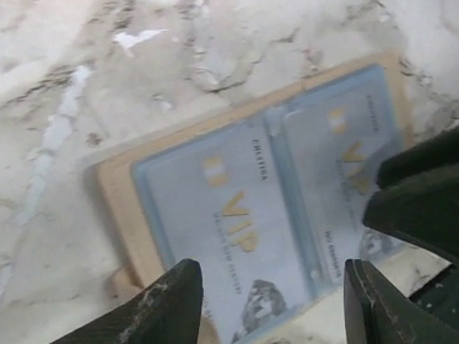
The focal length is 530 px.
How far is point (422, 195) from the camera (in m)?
0.20
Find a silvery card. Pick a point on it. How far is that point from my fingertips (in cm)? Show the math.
Where the fingertips would meet: pixel (275, 271), depth ≈ 14.9 cm
Silvery card: pixel (206, 182), depth ≈ 21.9 cm
Forward = object depth − fingertip depth = 21.9 − 14.9 = 7.0 cm
Right of the fingertips ≈ -3.2 cm
Down from the fingertips ≈ -2.8 cm
Straight-line distance = √(forward² + right² + down²) = √(7.0² + (-3.2)² + (-2.8)²) = 8.2 cm
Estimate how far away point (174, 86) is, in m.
0.21
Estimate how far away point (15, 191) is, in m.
0.18
